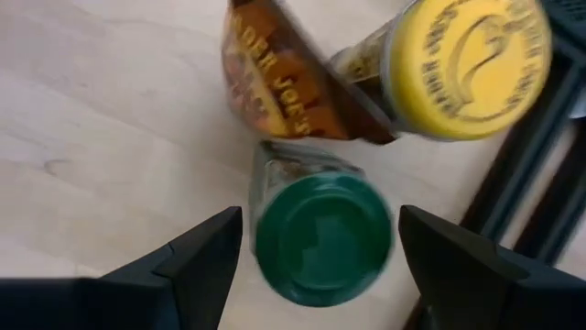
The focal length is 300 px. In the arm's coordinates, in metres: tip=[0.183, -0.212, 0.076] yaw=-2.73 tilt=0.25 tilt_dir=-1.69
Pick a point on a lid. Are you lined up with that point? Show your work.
Lid: at (322, 247)
Spot straight below the gripper: (324, 216)
Offset right in the picture ≈ -0.006 m
Offset up in the picture ≈ -0.003 m
Picture right, in the arm's axes = (cos(yaw), sin(yaw)) = (cos(-2.73), sin(-2.73)) = (-0.916, -0.400)
Picture up, in the arm's axes = (-sin(yaw), cos(yaw)) = (0.400, -0.916)
Move = offset right × picture right + offset up × picture up = -0.006 × (-0.916, -0.400) + (-0.003) × (0.400, -0.916) = (0.004, 0.005) m
New position = tip + move = (0.183, -0.212) + (0.004, 0.005) = (0.187, -0.207) m
Distance to move = √(0.004² + 0.005²) = 0.006 m
Lined up (within 0.02 m)? 0.006 < 0.02, so yes
